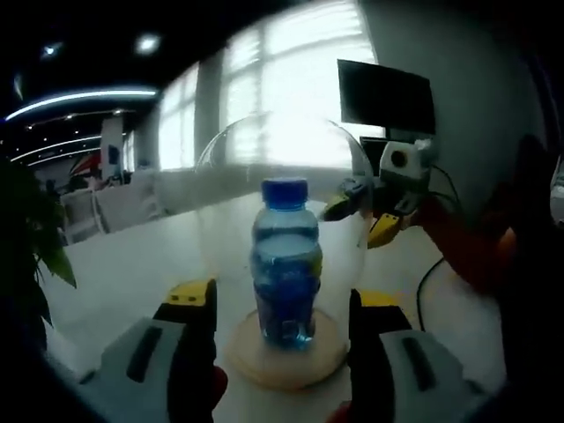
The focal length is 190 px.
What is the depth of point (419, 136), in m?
0.935
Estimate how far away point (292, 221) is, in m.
0.150
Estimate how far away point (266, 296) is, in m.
0.162
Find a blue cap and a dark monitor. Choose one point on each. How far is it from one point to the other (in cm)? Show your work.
Blue cap: at (283, 193), depth ≈ 15.0 cm
Dark monitor: at (381, 96), depth ≈ 78.8 cm
Gap in the image plane ≈ 77.1 cm
Depth gap = 78.8 − 15.0 = 63.8 cm
Total distance = √(gap in the image plane² + depth gap²) = √(77.1² + 63.8²) = 100.1 cm
